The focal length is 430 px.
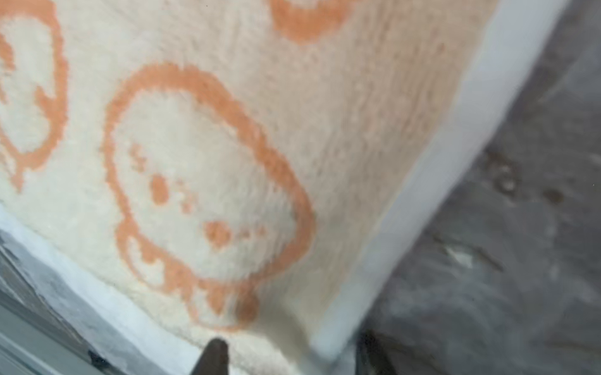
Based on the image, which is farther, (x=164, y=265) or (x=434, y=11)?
(x=164, y=265)

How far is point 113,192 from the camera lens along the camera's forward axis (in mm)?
106

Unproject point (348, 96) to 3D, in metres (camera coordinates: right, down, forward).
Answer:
(0.008, -0.014, 0.069)

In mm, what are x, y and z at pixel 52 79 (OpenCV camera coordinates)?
(-56, -23, 93)

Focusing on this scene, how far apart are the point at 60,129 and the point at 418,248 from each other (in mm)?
87

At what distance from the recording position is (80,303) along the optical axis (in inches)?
6.12

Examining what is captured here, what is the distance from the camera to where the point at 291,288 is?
98 millimetres

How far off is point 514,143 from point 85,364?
0.206m

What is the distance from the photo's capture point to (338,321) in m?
0.099

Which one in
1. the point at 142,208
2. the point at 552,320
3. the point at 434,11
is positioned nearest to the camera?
the point at 434,11

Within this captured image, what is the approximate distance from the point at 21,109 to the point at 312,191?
0.256 feet

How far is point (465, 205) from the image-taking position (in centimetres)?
7.4

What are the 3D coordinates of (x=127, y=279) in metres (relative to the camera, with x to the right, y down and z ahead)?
(-0.049, 0.023, 0.123)

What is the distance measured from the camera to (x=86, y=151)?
0.335 feet

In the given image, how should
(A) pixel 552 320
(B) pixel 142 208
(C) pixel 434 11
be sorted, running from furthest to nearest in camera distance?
(B) pixel 142 208 > (A) pixel 552 320 > (C) pixel 434 11

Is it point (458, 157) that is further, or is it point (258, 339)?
point (258, 339)

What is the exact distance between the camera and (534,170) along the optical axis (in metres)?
0.066

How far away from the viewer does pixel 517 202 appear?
2.73 inches

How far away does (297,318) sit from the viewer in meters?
0.102

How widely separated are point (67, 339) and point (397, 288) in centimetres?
18.2

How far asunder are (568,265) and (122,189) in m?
0.093

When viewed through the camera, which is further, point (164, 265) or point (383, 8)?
point (164, 265)
